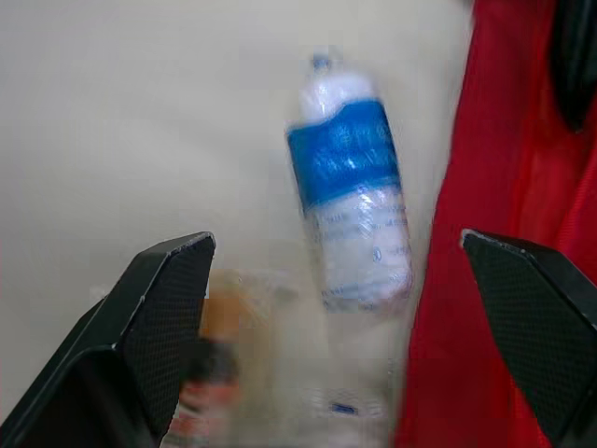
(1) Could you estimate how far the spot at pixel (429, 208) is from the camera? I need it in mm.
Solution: 157 mm.
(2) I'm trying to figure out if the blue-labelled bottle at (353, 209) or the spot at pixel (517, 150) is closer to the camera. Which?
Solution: The blue-labelled bottle at (353, 209).
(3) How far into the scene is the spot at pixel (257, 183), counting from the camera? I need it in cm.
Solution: 14.6 cm.
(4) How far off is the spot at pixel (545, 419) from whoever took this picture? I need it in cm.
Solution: 6.8 cm.
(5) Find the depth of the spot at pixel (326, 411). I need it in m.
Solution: 0.138 m.
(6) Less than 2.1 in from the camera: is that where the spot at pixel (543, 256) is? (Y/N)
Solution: N.
